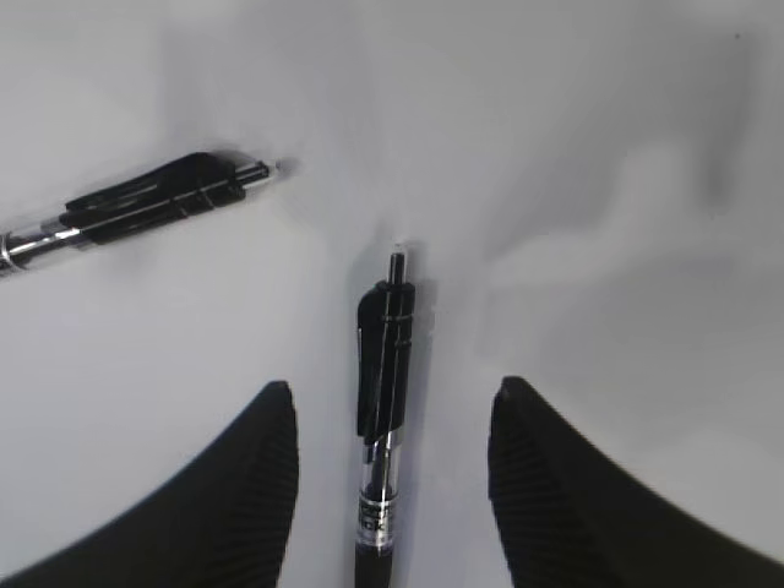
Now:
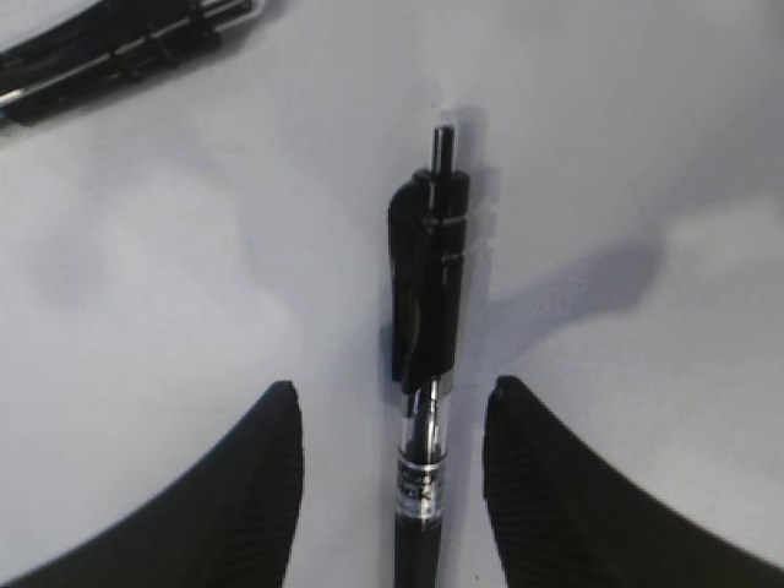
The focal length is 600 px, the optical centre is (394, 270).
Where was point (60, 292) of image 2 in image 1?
[105, 363]
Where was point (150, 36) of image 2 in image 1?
[199, 190]
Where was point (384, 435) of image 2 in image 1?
[349, 480]
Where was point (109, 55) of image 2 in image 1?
[169, 200]
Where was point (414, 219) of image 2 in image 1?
[376, 316]
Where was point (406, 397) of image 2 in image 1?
[366, 448]
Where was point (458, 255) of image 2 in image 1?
[407, 341]
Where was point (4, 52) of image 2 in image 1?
[92, 194]
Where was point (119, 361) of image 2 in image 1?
[145, 419]
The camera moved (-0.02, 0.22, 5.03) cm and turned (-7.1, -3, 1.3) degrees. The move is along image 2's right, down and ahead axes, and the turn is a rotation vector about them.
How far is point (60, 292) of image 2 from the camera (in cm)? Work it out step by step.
Match in image 1: (105, 363)
Lens distortion: small
With the camera's turn undone = (105, 363) rotated by (7.1, 3, -1.3) degrees = (147, 293)
Disparity in x = 147 - 60 = 87 px
Pixels from centre = 147 - 394 = -247 px
Depth = (focal length * move right - pixels from centre * move ahead) / disparity = (600 * (-0.02) - (-247) * 5.03) / 87 = (-12 - (-1242.41)) / 87 = 1230.41 / 87 = 14.1 cm
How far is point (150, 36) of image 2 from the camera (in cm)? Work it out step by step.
Match in image 1: (199, 190)
Lens distortion: small
With the camera's turn undone = (199, 190) rotated by (7.1, 3, -1.3) degrees = (226, 119)
Disparity in y = 119 - 36 = 83 px
Pixels from centre = 119 - 270 = -151 px
Depth = (focal length * move down - pixels from centre * move ahead) / disparity = (600 * 0.22 - (-151) * 5.03) / 83 = (132 - (-759.53)) / 83 = 891.53 / 83 = 10.7 cm
